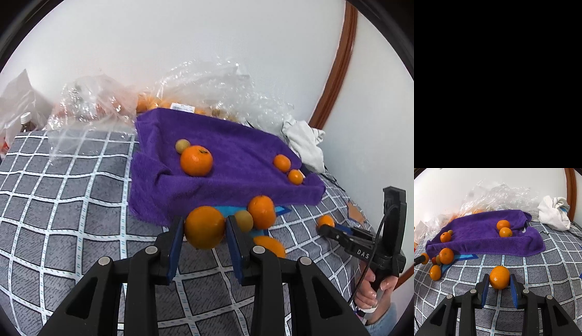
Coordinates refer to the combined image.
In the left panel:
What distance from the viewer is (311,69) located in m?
0.433

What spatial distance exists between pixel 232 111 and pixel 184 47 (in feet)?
0.762

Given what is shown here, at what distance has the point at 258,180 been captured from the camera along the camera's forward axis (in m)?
0.259

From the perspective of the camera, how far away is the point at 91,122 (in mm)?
205

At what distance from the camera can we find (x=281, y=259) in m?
0.071

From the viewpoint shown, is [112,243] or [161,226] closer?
[112,243]

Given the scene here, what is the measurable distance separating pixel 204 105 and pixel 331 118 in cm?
62.5

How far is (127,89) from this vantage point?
0.296 metres

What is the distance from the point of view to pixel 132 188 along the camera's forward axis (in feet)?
0.479

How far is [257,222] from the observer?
6.65 inches

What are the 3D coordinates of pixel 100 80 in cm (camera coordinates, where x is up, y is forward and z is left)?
(20.3, 22.4, 21.3)

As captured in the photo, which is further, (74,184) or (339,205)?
(339,205)

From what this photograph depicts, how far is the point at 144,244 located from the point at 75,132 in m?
0.210

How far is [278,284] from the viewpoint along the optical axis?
2.03 inches

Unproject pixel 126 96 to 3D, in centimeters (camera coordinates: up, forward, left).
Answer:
(17.4, 27.3, 16.5)

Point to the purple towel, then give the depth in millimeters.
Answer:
(220, 144), 309 millimeters

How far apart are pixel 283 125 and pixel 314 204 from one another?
0.381 meters

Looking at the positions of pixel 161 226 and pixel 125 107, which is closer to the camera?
pixel 161 226
